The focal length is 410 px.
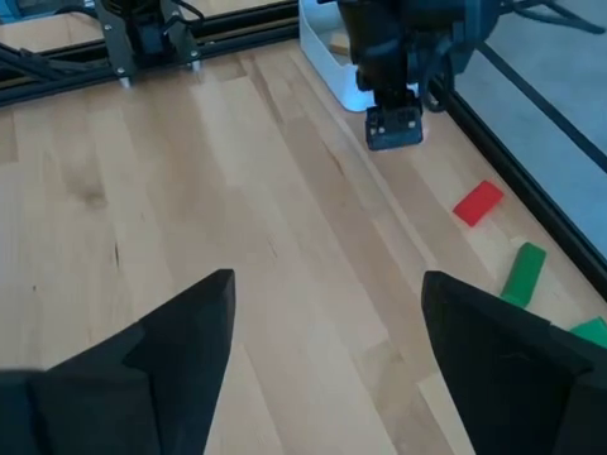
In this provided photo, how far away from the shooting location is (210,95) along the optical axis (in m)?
0.587

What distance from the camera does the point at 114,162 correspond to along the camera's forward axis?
1.682 ft

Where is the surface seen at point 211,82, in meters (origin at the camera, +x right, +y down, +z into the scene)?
(-0.136, -0.214, 0.601)

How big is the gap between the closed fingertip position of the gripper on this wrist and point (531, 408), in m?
0.053

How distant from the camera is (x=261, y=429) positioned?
1.221 feet

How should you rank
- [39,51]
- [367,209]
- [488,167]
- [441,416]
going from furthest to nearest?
[39,51] → [488,167] → [367,209] → [441,416]

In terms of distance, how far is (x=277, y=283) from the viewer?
0.447 meters

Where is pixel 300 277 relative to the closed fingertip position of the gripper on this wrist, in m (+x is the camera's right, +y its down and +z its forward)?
(-0.010, 0.036, 0.343)

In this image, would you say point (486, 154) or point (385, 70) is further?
point (486, 154)

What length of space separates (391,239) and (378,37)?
22.0 centimetres

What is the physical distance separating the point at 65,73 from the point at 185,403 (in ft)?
2.067

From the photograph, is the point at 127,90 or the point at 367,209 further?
the point at 127,90

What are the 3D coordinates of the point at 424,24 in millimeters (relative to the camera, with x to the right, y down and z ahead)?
(100, -168, 343)

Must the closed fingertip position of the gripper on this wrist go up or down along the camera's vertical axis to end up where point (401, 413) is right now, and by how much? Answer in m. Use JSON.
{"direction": "down", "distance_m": 0.157}

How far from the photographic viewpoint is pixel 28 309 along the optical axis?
0.409 meters

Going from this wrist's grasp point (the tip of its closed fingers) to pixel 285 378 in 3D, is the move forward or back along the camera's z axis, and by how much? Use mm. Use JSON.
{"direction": "forward", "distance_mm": 288}

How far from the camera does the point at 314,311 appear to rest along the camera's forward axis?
435 mm

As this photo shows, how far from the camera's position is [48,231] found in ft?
1.496

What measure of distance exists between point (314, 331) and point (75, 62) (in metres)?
0.527

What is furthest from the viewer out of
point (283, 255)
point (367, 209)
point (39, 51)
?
point (39, 51)

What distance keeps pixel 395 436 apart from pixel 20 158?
0.541m

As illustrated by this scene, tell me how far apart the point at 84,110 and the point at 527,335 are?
0.620m

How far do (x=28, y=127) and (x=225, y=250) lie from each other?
33.3 centimetres

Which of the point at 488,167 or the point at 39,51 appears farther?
the point at 39,51

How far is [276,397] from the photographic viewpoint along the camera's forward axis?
15.24 inches

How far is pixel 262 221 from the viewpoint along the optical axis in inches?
19.12

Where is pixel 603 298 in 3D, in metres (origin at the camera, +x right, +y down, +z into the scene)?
(0.333, 0.079, 0.468)
